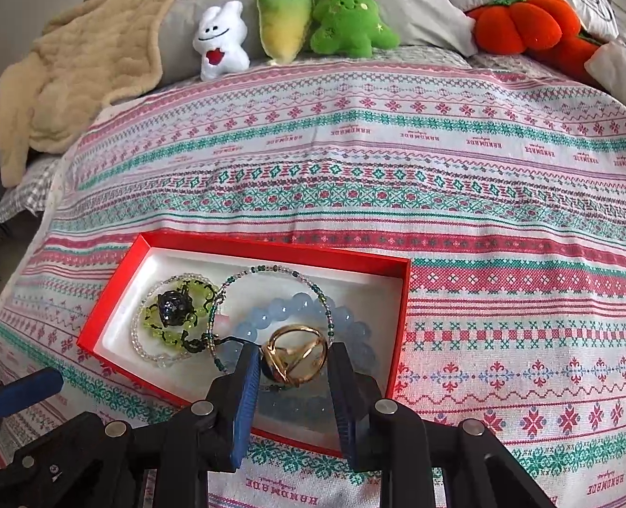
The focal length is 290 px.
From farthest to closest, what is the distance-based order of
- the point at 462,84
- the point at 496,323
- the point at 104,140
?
the point at 104,140 → the point at 462,84 → the point at 496,323

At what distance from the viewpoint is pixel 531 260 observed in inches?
6.66

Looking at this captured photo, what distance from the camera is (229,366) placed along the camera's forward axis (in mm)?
128

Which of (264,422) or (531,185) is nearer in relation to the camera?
(264,422)

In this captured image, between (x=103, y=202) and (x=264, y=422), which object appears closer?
(x=264, y=422)

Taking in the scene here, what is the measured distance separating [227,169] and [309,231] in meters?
0.12

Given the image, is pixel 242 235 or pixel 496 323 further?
pixel 242 235

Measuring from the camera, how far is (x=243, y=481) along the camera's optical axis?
123 mm

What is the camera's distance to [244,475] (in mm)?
124

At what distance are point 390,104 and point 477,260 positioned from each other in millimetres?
209

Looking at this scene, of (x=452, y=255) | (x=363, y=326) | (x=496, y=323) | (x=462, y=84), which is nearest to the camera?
(x=363, y=326)

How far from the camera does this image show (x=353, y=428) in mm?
69

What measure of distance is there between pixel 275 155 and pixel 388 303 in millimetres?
206

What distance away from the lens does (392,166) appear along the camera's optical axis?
0.808 ft

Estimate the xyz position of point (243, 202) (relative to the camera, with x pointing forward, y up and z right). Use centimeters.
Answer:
(24.9, 4.5, -6.0)

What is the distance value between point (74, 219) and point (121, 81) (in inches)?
19.93

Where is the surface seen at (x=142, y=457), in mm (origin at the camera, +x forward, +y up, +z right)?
(55, -54, -46)

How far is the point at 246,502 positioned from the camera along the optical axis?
11.7cm

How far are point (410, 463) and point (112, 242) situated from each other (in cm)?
32.0

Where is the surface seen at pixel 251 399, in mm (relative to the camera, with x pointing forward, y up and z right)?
(89, -49, -20)

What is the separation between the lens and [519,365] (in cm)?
13.5

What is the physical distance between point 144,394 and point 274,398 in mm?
118

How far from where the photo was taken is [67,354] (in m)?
0.17
